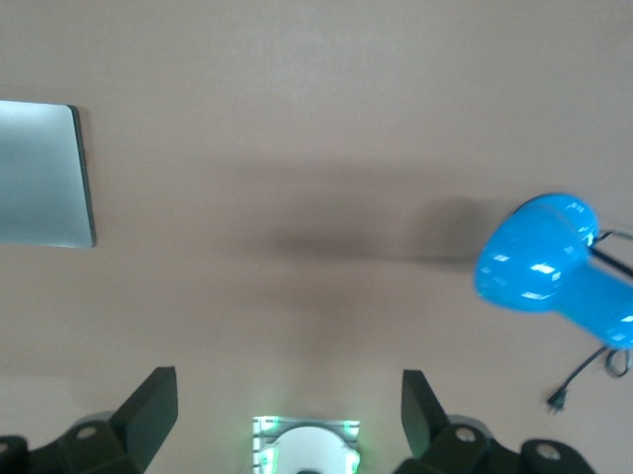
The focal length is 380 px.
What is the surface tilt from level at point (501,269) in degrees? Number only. 41
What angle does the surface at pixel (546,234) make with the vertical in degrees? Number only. 35
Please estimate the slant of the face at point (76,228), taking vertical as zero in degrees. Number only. 90
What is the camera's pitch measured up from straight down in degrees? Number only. 20
